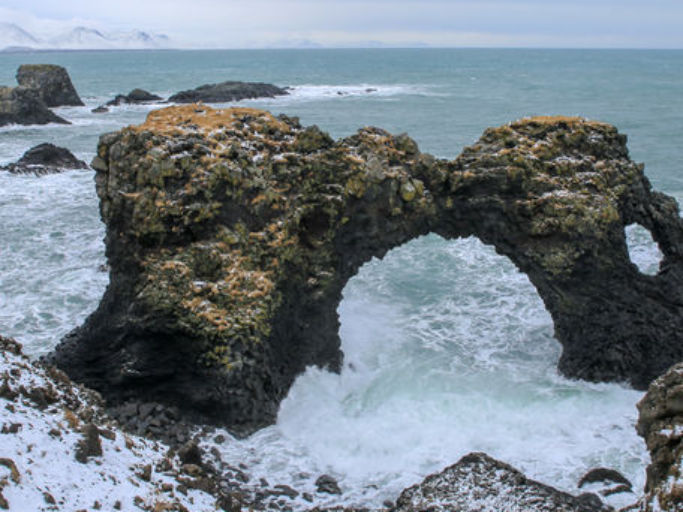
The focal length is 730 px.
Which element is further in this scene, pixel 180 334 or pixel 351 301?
pixel 351 301

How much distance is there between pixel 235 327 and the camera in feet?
56.3

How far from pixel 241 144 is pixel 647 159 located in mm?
38785

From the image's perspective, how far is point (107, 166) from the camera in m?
19.2

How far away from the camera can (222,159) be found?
18443 mm

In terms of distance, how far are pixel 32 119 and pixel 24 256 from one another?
135 feet

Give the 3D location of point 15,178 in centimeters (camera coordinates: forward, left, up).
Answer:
(4139, 1819, 437)

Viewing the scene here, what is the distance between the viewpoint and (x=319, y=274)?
19.6m

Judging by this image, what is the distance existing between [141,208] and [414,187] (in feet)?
24.0

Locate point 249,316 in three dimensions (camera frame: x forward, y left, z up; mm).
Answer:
(17422, 2151, -1402)

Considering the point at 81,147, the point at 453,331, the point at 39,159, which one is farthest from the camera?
the point at 81,147

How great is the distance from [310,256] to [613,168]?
9.09m

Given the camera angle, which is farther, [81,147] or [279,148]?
[81,147]

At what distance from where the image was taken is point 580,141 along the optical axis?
69.4 feet

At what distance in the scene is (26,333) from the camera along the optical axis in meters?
21.7

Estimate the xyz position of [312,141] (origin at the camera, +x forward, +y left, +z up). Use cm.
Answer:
(2019, 81, 320)

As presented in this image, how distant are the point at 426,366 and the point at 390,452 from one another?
13.7 feet

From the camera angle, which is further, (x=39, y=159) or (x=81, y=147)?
(x=81, y=147)

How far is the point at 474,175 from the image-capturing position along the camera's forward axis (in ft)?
68.2

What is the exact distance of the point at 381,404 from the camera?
61.6 ft

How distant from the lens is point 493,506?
45.4 feet

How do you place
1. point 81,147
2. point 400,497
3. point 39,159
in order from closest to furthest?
point 400,497 → point 39,159 → point 81,147

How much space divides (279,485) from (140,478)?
13.3 feet
